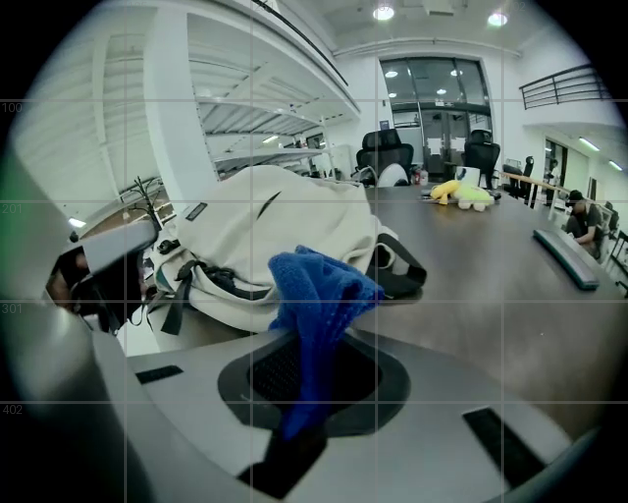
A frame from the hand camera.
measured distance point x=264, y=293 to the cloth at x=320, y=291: 7cm
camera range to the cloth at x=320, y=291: 9cm
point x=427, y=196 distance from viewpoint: 39cm
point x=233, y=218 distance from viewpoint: 21cm
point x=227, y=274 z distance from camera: 16cm
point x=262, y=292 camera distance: 14cm
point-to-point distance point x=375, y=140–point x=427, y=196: 106cm
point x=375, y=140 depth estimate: 107cm
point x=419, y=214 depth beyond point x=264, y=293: 16cm
